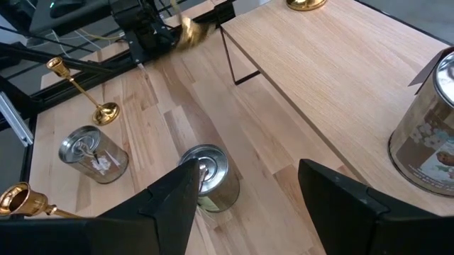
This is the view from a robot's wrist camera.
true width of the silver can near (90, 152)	7.0 centimetres.
